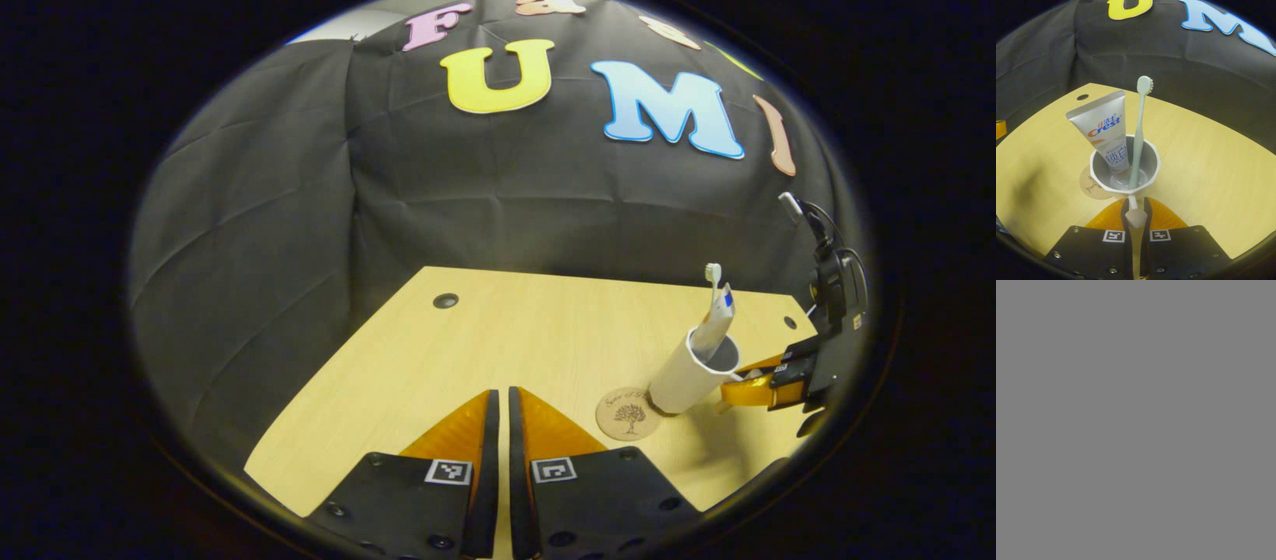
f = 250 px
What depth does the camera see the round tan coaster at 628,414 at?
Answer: around 22.7 cm
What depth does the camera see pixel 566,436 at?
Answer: around 8.5 cm
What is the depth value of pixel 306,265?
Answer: around 65.3 cm
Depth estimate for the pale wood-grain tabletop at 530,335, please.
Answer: around 38.3 cm
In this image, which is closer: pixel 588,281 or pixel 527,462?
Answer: pixel 527,462
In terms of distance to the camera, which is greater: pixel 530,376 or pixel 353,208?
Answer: pixel 353,208
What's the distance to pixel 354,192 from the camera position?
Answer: around 78.5 cm
